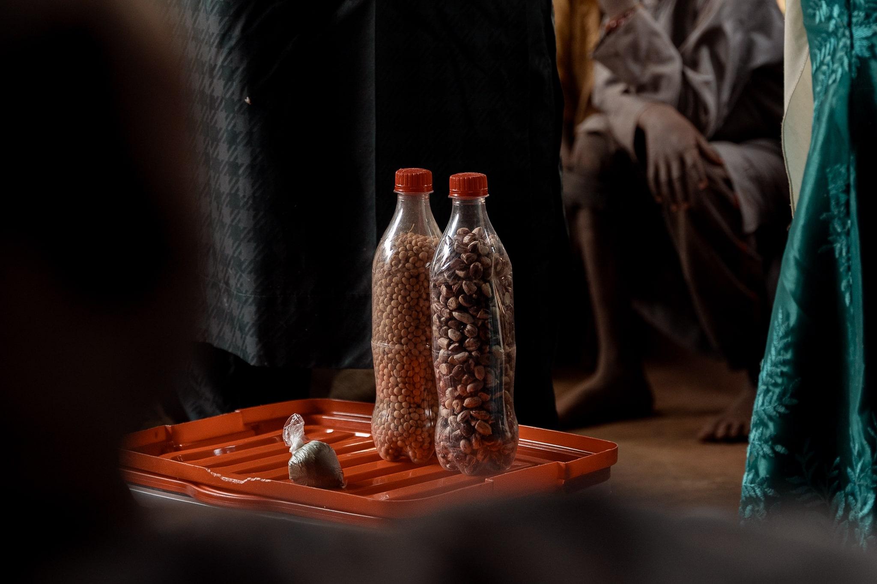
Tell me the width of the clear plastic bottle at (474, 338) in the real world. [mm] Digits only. 62
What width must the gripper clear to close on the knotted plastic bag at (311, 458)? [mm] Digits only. 36
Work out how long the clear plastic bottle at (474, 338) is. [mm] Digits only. 228
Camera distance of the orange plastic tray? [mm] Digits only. 1057
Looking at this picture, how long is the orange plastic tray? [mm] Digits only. 375
